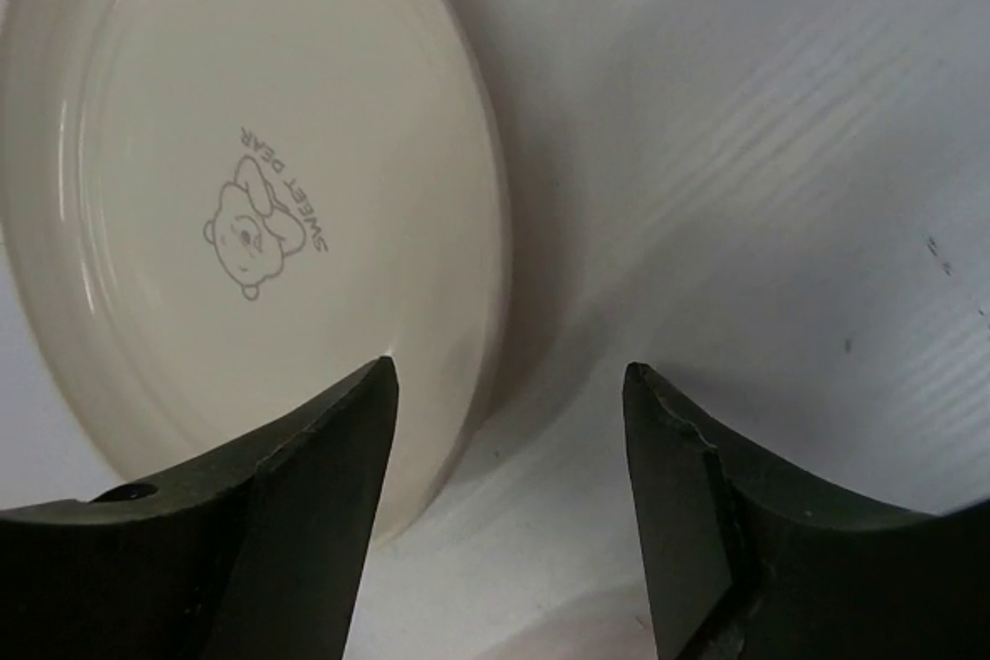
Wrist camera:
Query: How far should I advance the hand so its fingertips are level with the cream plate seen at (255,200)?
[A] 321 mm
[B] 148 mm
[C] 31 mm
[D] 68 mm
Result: [D] 68 mm
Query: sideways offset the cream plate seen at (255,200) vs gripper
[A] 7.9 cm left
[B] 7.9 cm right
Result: [A] 7.9 cm left
